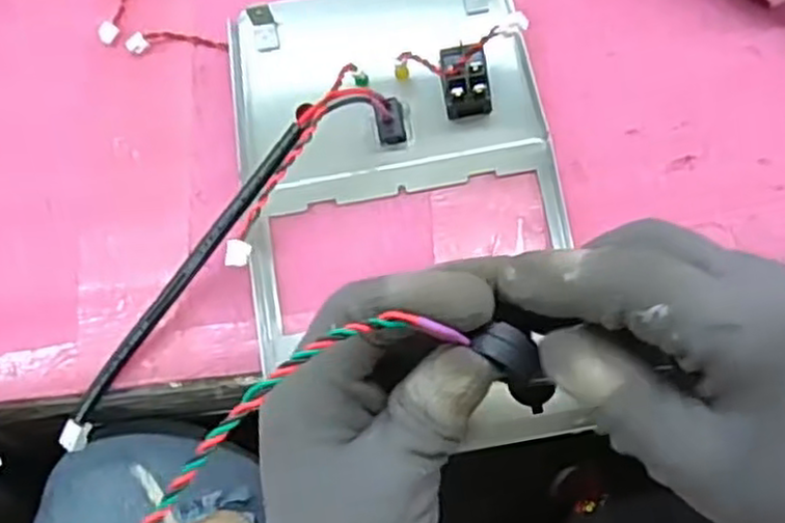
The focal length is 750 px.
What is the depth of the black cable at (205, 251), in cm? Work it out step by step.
Opposite edges: (59, 438), (403, 110)
True size ≈ 22.1 cm
Apparent size = √((403 − 59)² + (438 − 110)²) = 475 px
Distance from the camera = focal length × true size ÷ apparent size = 750 × 22.1 ÷ 475 = 34.9 cm
